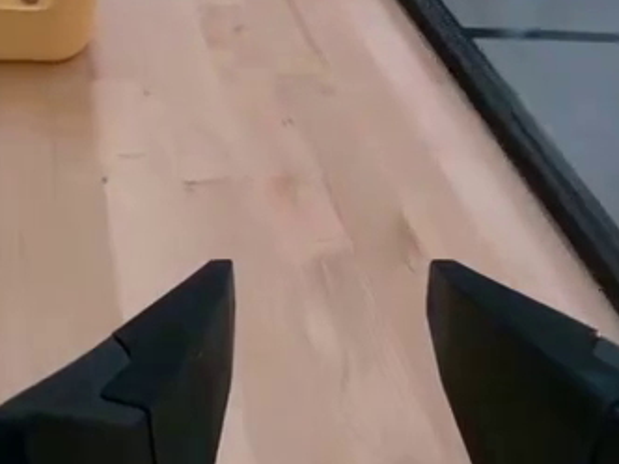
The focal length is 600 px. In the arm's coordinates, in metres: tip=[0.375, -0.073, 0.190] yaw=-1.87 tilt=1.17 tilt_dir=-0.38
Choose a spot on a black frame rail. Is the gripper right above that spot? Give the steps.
Black frame rail: at (515, 122)
Where the gripper would land: below the image
Offset right in the image ~ 0.211 m
Offset up in the image ~ 0.300 m
Image right, in the arm's axes = (cos(yaw), sin(yaw)) = (cos(-1.87), sin(-1.87)) = (-0.295, -0.956)
Image up, in the arm's axes = (-sin(yaw), cos(yaw)) = (0.956, -0.295)
Move = offset right * image right + offset up * image up = 0.211 * (-0.295, -0.956) + 0.300 * (0.956, -0.295) = (0.225, -0.290) m
New position = tip + move = (0.375, -0.073) + (0.225, -0.290) = (0.600, -0.363) m
Length of the move = sqrt(0.225**2 + (-0.290)**2) = 0.367 m
Lined up (within 0.02 m)? 0.367 >= 0.02, so no
